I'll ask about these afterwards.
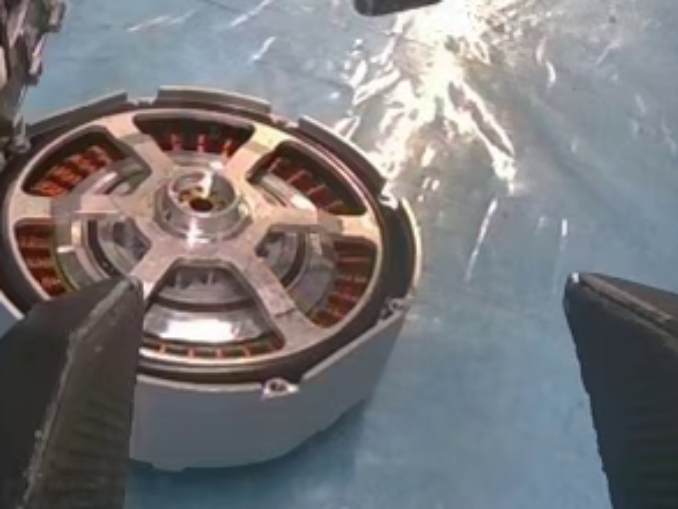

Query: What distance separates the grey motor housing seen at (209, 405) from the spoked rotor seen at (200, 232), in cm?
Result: ~4.3 centimeters.
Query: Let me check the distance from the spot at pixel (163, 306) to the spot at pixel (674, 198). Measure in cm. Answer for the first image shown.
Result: ~17.3 centimeters.
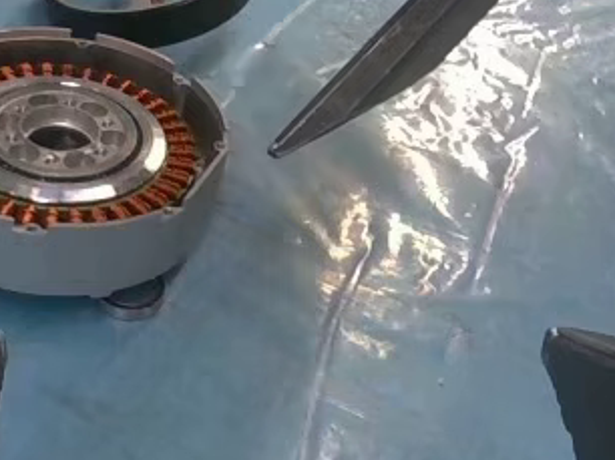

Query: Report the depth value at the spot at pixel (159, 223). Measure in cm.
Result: ~19.5 centimeters.
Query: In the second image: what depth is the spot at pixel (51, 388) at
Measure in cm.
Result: ~18.2 centimeters.
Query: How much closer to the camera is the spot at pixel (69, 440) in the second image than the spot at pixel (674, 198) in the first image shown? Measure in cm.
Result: 10.9 centimeters.
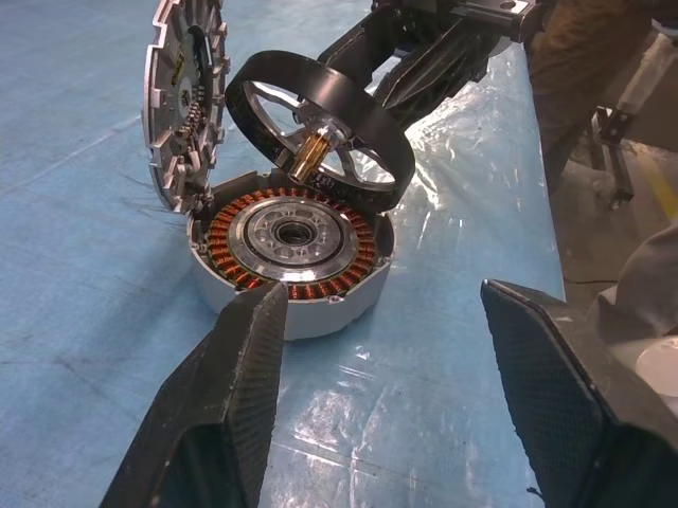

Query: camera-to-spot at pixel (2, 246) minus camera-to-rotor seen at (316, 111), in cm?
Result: ~3.8 centimeters.
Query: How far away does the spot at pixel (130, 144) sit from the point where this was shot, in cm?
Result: ~27.3 centimeters.
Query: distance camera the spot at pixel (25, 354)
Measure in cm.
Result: ~16.0 centimeters.
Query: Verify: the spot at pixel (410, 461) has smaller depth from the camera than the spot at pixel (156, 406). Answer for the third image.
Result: No.
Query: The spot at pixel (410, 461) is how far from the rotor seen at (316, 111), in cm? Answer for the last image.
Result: ~13.5 centimeters.
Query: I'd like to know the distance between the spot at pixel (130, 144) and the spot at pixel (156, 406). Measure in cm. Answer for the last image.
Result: ~25.4 centimeters.
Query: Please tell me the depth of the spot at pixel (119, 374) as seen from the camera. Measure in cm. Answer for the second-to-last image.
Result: ~19.1 centimeters.
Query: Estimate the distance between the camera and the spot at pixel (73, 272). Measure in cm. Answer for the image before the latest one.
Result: ~18.9 centimeters.
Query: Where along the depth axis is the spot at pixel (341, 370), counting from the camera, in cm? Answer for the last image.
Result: ~17.3 centimeters.
